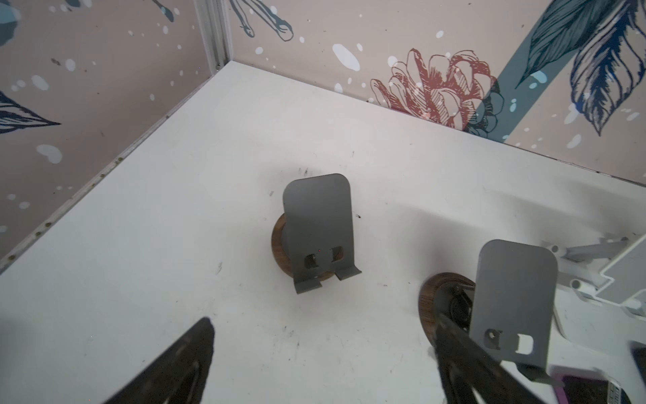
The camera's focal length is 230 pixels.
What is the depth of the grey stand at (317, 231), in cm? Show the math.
Actual size ~ 9.3 cm
Edges: (311, 177), (323, 273)
Apparent size = sqrt((323 - 311)**2 + (273 - 177)**2) = 97 px
Distance = focal length * actual size / apparent size = 230 * 9.3 / 97 = 22.1 cm
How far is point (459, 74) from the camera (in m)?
0.427
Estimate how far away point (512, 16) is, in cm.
35.5
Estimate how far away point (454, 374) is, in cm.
8.1
